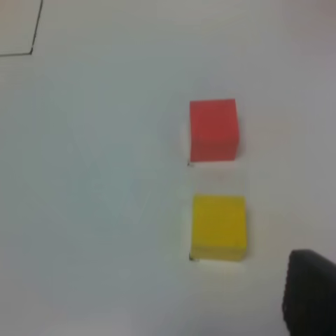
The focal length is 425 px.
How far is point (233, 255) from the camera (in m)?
0.334
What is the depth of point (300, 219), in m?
0.359
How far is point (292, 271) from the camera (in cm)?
11.2
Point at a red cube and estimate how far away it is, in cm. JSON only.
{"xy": [213, 128], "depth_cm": 36.6}
